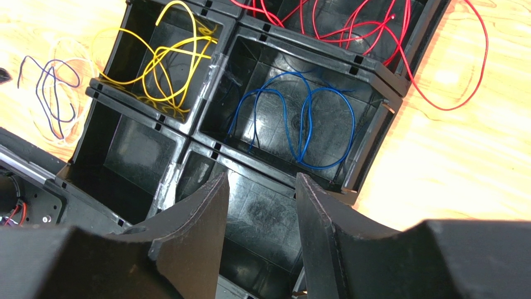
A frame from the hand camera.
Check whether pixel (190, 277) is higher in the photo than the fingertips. No.
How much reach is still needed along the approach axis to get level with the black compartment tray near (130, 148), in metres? To be level with the black compartment tray near (130, 148), the gripper must still advance 0.155 metres.
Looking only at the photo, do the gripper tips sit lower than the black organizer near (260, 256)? No.
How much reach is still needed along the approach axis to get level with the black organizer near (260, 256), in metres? To be level with the black organizer near (260, 256), the gripper must still advance 0.025 metres.
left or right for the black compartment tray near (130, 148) For alignment with the black compartment tray near (130, 148), the direction of travel is left.
